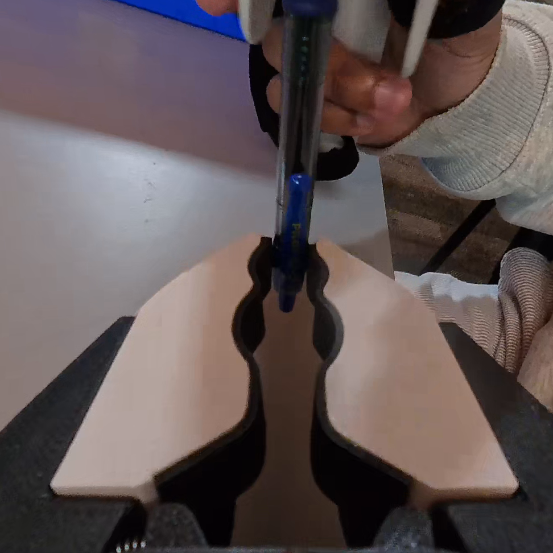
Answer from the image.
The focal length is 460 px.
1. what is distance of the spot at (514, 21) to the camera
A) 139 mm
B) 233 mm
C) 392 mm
B
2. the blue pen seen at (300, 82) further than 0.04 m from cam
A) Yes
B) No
A
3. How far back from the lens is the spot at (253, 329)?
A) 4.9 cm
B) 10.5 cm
B
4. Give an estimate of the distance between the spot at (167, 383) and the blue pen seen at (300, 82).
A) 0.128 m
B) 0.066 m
B
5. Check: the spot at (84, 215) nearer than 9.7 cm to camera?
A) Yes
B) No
B
